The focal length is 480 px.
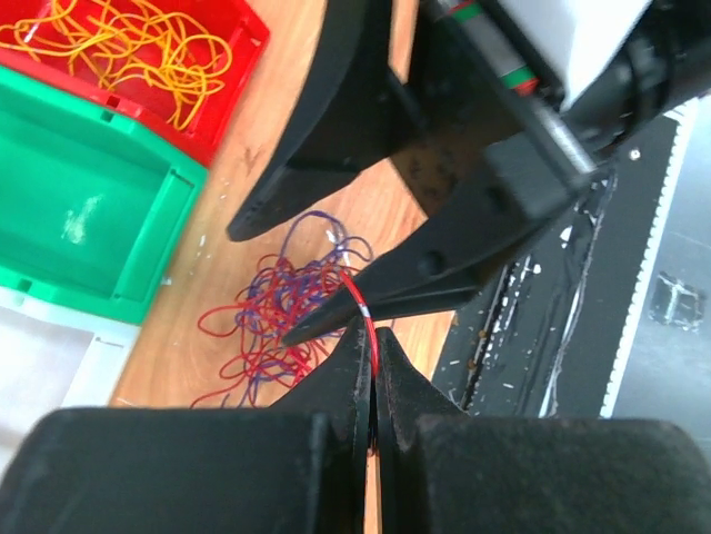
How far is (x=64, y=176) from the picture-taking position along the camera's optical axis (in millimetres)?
366

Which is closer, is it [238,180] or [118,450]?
[118,450]

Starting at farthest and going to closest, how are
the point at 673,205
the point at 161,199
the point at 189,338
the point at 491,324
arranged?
1. the point at 673,205
2. the point at 491,324
3. the point at 189,338
4. the point at 161,199

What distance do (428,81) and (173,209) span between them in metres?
0.245

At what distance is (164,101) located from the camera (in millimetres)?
371

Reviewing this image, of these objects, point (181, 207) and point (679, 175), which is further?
point (679, 175)

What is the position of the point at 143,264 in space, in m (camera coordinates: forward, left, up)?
(0.331, 0.143, 0.002)

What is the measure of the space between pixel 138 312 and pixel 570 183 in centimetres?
30.2

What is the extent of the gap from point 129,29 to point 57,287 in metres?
0.213

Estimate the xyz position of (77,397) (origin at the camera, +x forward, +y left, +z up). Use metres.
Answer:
(0.314, 0.180, -0.084)

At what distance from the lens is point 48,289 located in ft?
0.937

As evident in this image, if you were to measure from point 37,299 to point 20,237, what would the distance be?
100 millimetres

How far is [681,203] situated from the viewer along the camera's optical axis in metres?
0.446

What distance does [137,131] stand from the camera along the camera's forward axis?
30.6cm

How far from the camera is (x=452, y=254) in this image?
13.6 centimetres

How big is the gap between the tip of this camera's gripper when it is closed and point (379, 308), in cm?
4.2

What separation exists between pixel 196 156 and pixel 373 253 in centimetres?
15.4

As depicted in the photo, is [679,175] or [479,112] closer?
[479,112]

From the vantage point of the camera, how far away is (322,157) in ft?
0.591

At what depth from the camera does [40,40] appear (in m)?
0.351

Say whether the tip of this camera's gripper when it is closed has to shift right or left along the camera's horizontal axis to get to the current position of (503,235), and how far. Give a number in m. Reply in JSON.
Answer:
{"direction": "right", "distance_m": 0.031}

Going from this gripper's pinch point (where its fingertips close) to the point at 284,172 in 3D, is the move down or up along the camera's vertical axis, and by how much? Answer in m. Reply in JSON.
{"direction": "up", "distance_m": 0.054}

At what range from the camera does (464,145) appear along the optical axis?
14.5 cm

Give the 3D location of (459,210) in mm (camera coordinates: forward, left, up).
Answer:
(128, -28, 15)

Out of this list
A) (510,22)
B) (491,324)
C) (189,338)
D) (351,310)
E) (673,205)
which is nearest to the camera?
(510,22)

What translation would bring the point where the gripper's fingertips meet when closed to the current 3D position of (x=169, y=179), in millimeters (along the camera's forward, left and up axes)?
(186, 133, 80)

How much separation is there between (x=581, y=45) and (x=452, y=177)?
0.063 meters
